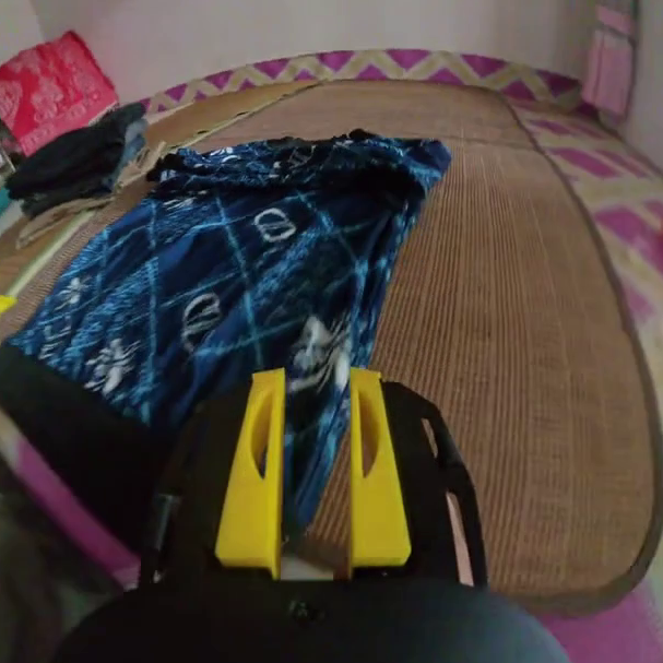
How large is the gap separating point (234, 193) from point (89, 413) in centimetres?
38.6

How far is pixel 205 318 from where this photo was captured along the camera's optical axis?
0.966 ft

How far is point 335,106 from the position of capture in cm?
87.8

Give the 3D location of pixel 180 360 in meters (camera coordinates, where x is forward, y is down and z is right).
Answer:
(0.262, 0.024, -0.138)

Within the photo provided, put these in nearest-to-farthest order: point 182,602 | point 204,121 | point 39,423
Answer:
1. point 182,602
2. point 39,423
3. point 204,121

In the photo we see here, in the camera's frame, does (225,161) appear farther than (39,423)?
Yes

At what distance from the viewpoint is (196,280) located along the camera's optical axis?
340 mm

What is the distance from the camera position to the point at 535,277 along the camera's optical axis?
0.970ft

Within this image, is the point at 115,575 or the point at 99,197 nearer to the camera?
the point at 115,575

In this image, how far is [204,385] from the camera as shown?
0.793ft

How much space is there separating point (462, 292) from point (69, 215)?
2.674ft

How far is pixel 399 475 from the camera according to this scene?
0.238ft

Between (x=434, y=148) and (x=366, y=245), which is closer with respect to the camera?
(x=366, y=245)

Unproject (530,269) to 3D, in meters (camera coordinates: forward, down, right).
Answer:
(0.306, -0.075, 0.221)

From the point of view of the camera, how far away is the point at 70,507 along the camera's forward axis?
19.0cm

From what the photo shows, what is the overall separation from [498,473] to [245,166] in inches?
22.77

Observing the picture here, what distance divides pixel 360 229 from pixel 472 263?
130 mm

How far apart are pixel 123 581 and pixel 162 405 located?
0.496ft

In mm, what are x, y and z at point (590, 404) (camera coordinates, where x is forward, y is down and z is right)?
(197, 51, 213)

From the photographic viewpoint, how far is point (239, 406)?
0.094 metres

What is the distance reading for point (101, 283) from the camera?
14.69 inches

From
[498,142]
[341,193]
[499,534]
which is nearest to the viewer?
[499,534]

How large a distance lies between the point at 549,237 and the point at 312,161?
1.188 ft
